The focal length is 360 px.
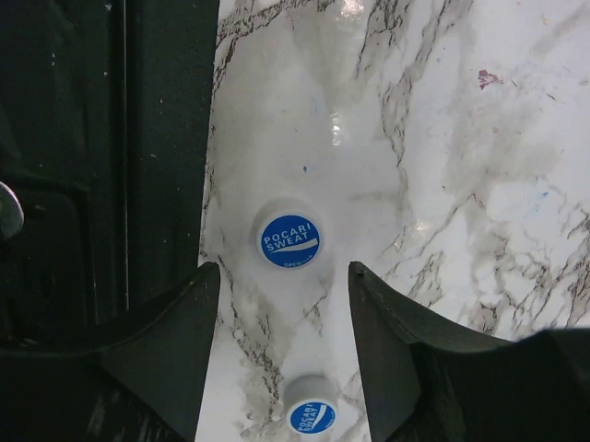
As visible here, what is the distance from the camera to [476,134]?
0.509ft

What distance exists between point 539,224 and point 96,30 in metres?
0.210

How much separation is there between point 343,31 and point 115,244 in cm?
13.4

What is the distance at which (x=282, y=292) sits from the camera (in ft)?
0.586

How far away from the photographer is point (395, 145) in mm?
154

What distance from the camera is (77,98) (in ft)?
0.456

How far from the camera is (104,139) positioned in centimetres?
14.6

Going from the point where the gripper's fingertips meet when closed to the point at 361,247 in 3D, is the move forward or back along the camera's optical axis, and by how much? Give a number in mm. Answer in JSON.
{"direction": "forward", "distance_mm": 23}

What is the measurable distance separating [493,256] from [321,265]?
8.7cm

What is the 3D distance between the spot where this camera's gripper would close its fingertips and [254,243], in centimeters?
2.5

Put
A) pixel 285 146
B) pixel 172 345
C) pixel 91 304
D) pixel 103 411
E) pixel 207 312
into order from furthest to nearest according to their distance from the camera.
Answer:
pixel 91 304 > pixel 285 146 > pixel 207 312 > pixel 172 345 > pixel 103 411

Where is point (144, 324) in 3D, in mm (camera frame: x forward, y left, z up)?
(85, 36, -24)

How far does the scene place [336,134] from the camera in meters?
0.151

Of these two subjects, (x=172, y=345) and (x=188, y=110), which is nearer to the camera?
(x=172, y=345)

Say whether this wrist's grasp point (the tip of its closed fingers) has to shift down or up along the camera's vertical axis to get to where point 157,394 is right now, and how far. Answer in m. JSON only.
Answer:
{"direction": "down", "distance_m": 0.020}

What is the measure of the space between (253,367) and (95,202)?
0.380 ft

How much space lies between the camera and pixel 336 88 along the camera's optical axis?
0.143 metres

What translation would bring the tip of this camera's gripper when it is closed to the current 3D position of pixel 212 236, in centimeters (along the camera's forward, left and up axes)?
(1.5, 3.2, 1.4)

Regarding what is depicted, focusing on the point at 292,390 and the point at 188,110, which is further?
the point at 292,390

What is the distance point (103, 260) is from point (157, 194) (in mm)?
41

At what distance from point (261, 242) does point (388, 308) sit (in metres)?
0.070

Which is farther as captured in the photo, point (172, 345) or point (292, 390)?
point (292, 390)

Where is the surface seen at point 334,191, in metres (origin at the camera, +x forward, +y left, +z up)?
(0.160, -0.016, 0.014)

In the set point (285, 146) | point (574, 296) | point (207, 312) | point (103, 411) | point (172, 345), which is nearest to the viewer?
point (103, 411)

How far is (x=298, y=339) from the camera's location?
7.52 inches

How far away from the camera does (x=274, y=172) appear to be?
0.508 ft

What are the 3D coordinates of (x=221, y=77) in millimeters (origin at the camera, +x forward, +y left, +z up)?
(138, 29, 56)
